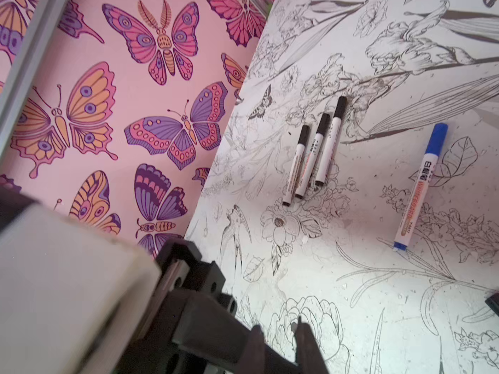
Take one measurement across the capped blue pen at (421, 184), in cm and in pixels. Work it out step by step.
Actual span ≈ 13.7 cm
Endpoints: (398, 249), (443, 123)
Span in pixels = √((443 − 398)² + (249 − 123)²) = 134 px
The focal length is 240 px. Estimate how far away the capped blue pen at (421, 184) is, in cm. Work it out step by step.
Depth = focal length × actual span ÷ span in pixels = 240 × 13.7 ÷ 134 = 24.5 cm
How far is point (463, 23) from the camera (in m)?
0.285
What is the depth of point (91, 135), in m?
0.538
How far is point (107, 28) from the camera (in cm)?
51.4
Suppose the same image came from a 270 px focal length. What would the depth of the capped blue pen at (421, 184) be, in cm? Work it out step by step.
Depth = focal length × actual span ÷ span in pixels = 270 × 13.7 ÷ 134 = 27.6 cm
